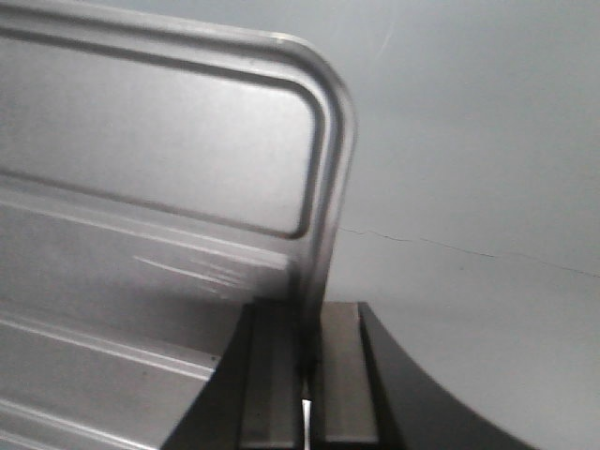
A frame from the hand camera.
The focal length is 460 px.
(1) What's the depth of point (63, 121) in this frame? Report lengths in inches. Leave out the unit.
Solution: 4.5
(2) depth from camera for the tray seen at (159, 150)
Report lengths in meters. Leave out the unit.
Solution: 0.112
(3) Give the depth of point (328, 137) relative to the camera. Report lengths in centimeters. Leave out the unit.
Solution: 10.3
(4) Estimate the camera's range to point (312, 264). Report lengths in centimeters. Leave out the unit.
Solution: 11.0
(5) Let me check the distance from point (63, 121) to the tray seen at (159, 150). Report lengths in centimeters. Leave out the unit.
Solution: 2.5
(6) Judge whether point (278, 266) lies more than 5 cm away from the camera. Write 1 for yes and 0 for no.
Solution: 1
